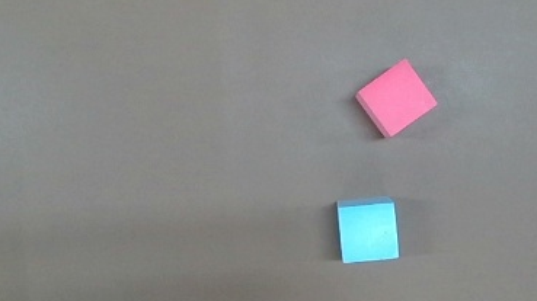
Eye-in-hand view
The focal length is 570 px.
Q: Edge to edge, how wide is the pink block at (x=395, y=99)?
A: 2.5 in
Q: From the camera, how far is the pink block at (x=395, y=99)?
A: 22.9 in
